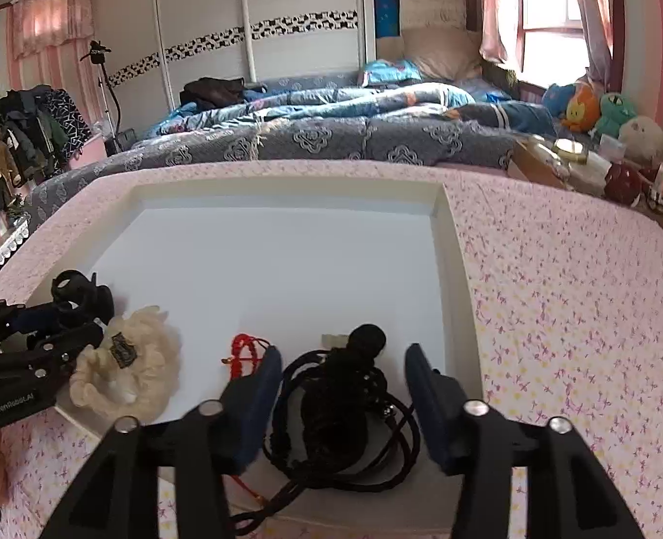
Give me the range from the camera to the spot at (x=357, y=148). Roughly 59.1 cm.
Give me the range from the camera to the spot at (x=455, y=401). Roughly 7.7 cm.
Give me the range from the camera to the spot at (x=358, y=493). Roughly 10.4 cm.
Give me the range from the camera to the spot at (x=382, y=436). Roughly 12.1 cm.
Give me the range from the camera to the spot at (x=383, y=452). Roughly 11.4 cm.
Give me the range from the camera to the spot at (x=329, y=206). Roughly 27.0 cm.
